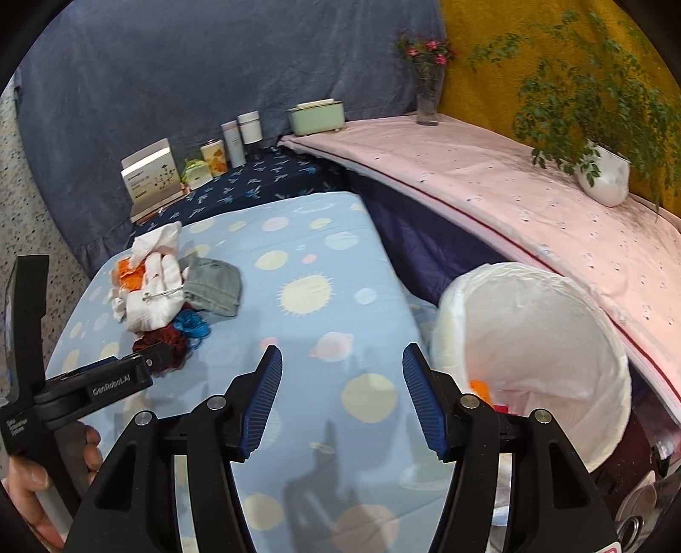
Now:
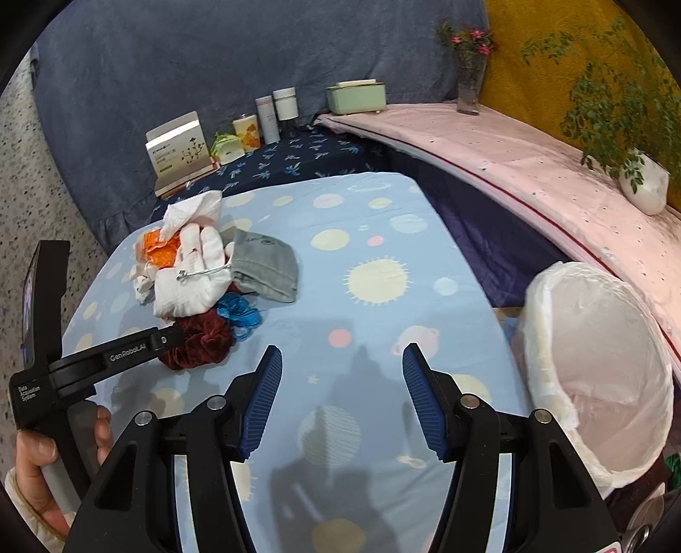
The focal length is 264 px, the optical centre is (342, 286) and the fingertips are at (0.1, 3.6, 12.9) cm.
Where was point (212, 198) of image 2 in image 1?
[170, 230]
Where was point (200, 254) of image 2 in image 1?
[161, 278]
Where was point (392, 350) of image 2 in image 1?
[310, 354]
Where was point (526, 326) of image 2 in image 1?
[436, 328]
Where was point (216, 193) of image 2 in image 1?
[173, 226]
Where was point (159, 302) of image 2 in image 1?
[130, 319]
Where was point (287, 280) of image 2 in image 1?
[229, 297]
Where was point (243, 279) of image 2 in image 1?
[193, 298]
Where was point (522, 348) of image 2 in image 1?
[432, 348]
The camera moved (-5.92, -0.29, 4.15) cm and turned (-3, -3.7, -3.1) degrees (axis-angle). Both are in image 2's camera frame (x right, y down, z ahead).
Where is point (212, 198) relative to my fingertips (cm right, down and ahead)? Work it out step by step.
Same point in image 1: (170, 230)
Lens distortion: too large to triangulate
Depth by eye: about 26.5 cm
Right of the camera: about -15.0 cm
Down from the camera: about -10.1 cm
From the fingertips = (right, down, depth) - fingertips = (-15.0, -10.1, 26.5) - (0.1, 3.6, 12.9) = (-15.1, -13.7, 13.6) cm
Would the fingertips close on that exact spot? no
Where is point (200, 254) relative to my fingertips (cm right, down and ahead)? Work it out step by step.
Same point in image 1: (161, 278)
Lens distortion: too large to triangulate
Depth by eye: about 24.5 cm
Right of the camera: about -14.8 cm
Down from the camera: about -3.3 cm
From the fingertips = (right, down, depth) - fingertips = (-14.8, -3.3, 24.5) - (0.1, 3.6, 12.9) = (-14.9, -6.9, 11.6) cm
Would the fingertips close on that exact spot? no
